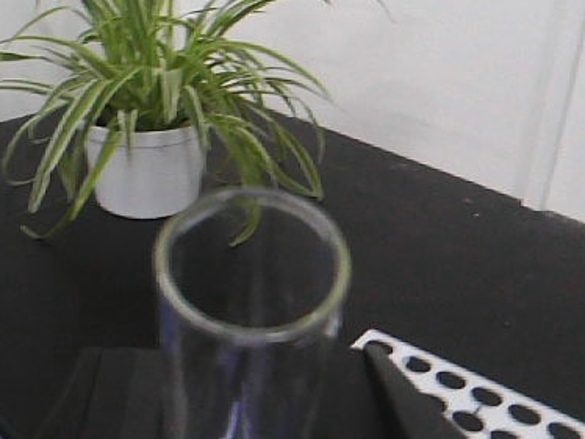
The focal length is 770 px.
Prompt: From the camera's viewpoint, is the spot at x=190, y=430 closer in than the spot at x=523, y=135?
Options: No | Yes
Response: Yes

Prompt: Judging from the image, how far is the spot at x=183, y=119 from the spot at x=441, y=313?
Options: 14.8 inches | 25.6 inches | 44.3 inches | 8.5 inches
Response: 14.8 inches

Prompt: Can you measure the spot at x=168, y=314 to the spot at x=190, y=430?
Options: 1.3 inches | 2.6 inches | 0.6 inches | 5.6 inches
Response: 0.6 inches

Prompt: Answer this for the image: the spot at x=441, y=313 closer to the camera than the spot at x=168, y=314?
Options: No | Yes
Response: No

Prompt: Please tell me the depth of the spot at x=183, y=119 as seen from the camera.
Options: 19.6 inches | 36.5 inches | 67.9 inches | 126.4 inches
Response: 36.5 inches

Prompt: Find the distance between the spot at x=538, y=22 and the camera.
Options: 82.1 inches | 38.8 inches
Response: 38.8 inches

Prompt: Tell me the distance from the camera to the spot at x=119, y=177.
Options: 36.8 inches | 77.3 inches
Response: 36.8 inches

